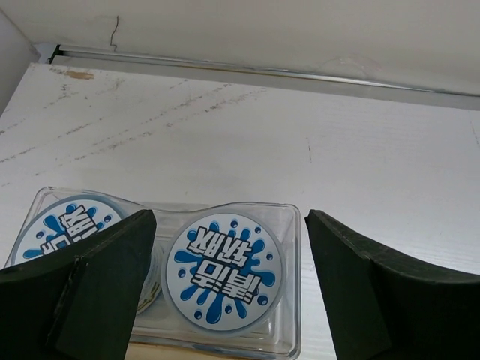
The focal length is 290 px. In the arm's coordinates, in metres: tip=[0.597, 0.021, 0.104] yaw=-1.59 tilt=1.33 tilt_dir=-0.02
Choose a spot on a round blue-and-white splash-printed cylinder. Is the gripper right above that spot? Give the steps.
Round blue-and-white splash-printed cylinder: at (223, 270)
Going straight down, the gripper lands at: (231, 221)
Error right in the image ~ -0.004 m
Error up in the image ~ -0.026 m
Image right, in the arm's axes = (cos(yaw), sin(yaw)) = (cos(-1.59), sin(-1.59)) = (-0.019, -1.000)
Image up, in the arm's axes = (-sin(yaw), cos(yaw)) = (1.000, -0.019)
Move = error right * image right + error up * image up = -0.004 * (-0.019, -1.000) + (-0.026) * (1.000, -0.019) = (-0.026, 0.004) m
New position = tip + move = (0.597, 0.021) + (-0.026, 0.004) = (0.571, 0.025) m
Distance to move = sqrt((-0.026)**2 + 0.004**2) = 0.026 m
Lined up (within 0.02 m)? 0.026 >= 0.02, so no
